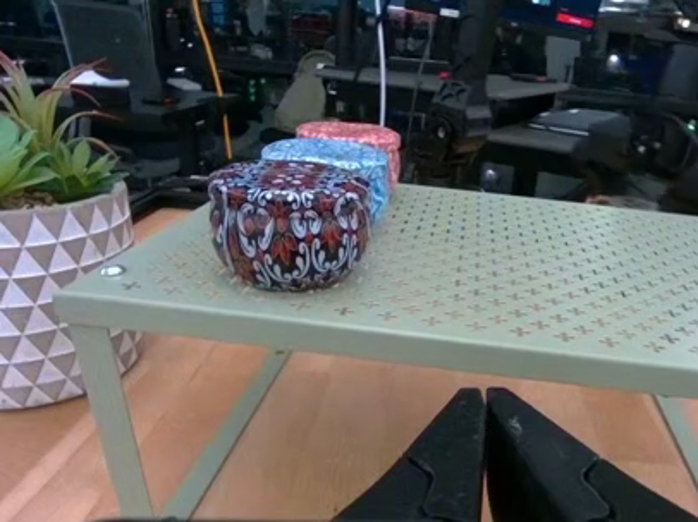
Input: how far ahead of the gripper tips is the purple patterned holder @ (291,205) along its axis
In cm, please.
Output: 8.7 cm.
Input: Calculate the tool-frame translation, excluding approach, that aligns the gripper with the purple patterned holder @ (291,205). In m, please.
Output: It's 0.055 m to the left and 0.027 m up.
